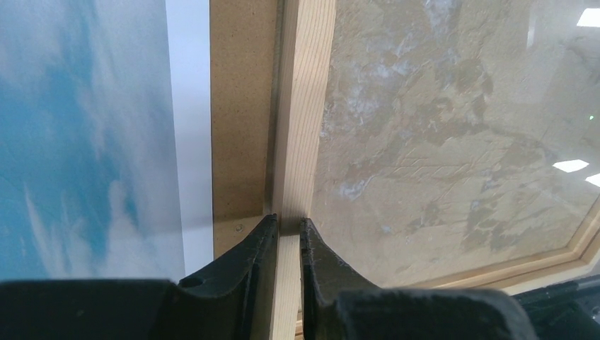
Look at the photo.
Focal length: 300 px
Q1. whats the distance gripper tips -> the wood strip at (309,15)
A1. Approx. 9.1 centimetres.

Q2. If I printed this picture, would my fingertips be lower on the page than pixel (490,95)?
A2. Yes.

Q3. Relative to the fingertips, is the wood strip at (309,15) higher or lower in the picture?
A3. Higher.

